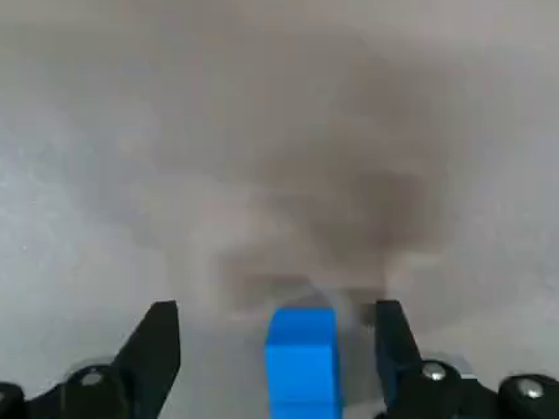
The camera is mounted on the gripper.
- Is the blue cube positioned less than 4 centimeters from the arm's fingertips? (Y/N)
- Y
